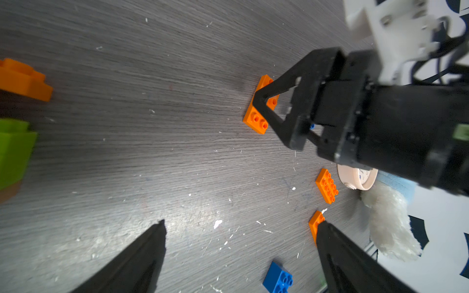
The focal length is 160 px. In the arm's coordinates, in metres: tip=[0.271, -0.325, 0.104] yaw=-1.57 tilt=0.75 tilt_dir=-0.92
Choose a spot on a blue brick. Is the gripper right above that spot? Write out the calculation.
Blue brick: at (279, 279)
Going straight down, the gripper lands at: (186, 192)
Gap right in the image ≈ 0.121 m
Gap up in the image ≈ -0.136 m
Image right, in the arm's axes = (cos(yaw), sin(yaw)) = (cos(-1.57), sin(-1.57)) = (0.001, -1.000)
Image up, in the arm's axes = (-sin(yaw), cos(yaw)) = (1.000, 0.001)
Move = gap right × image right + gap up × image up = 0.121 × (0.001, -1.000) + (-0.136) × (1.000, 0.001) = (-0.136, -0.121) m
Target = tip + move = (0.271, -0.325) + (-0.136, -0.121) = (0.135, -0.446) m
Distance to move = √((-0.136)² + (-0.121)²) = 0.182 m
Lined up (within 0.02 m)? 0.182 ≥ 0.02, so no
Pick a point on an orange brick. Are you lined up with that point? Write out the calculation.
Orange brick: at (325, 182)
Going straight down, the gripper lands at: (186, 192)
Gap right in the image ≈ 0.243 m
Gap up in the image ≈ -0.029 m (as if seen from straight overhead; perspective puts the point's pixel above the landing spot)
Image right, in the arm's axes = (cos(yaw), sin(yaw)) = (cos(-1.57), sin(-1.57)) = (0.001, -1.000)
Image up, in the arm's axes = (-sin(yaw), cos(yaw)) = (1.000, 0.001)
Move = gap right × image right + gap up × image up = 0.243 × (0.001, -1.000) + (-0.029) × (1.000, 0.001) = (-0.029, -0.243) m
Target = tip + move = (0.271, -0.325) + (-0.029, -0.243) = (0.242, -0.568) m
Distance to move = √((-0.029)² + (-0.243)²) = 0.245 m
Lined up (within 0.02 m)? 0.245 ≥ 0.02, so no
